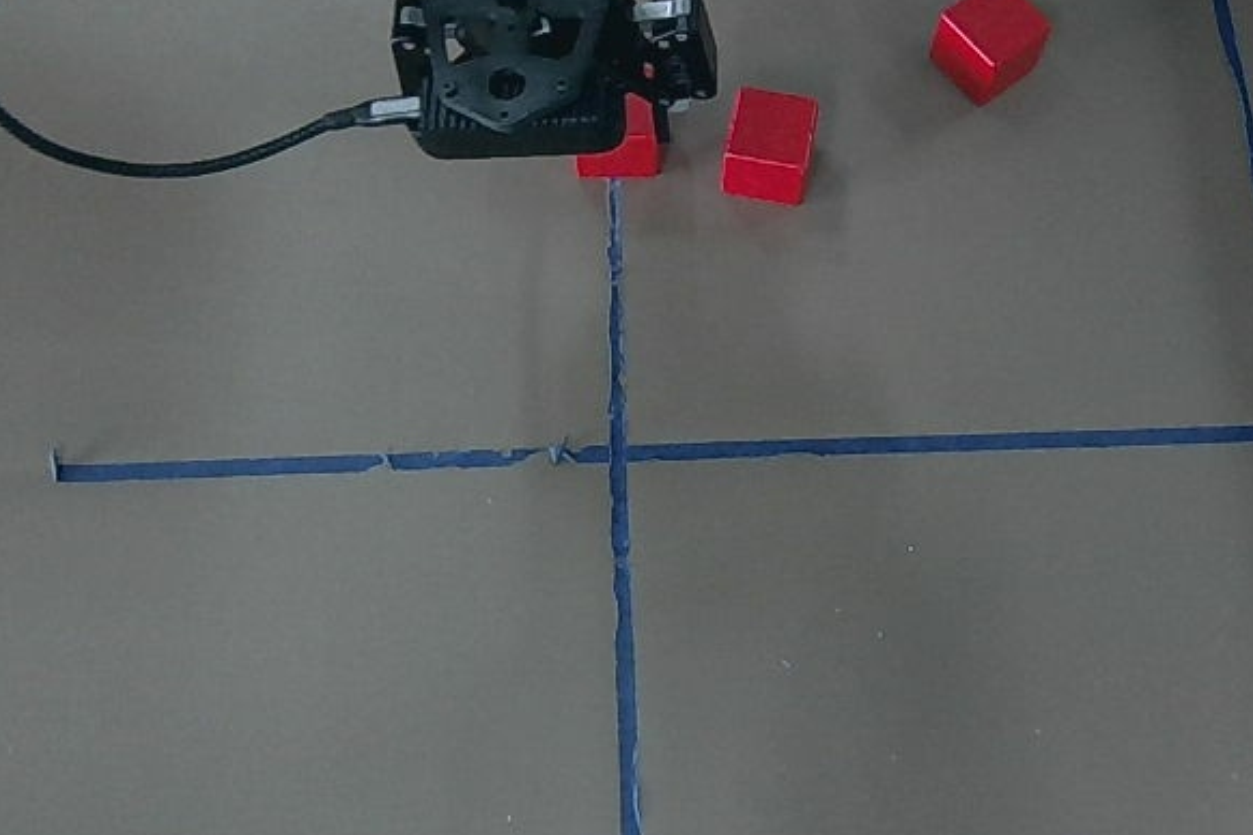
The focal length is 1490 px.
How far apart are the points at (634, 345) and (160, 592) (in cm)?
28.8
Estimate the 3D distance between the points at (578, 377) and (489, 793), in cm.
22.8
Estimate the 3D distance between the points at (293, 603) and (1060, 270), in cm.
47.6
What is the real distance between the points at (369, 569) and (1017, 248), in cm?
41.9
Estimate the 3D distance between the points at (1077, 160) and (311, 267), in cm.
47.0
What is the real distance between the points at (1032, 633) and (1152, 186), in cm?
29.2
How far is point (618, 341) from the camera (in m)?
0.858
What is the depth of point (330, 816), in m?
0.750
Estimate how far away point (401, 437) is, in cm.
83.3
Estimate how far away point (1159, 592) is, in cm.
81.4
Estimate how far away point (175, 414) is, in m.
0.834
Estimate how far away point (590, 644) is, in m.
0.790
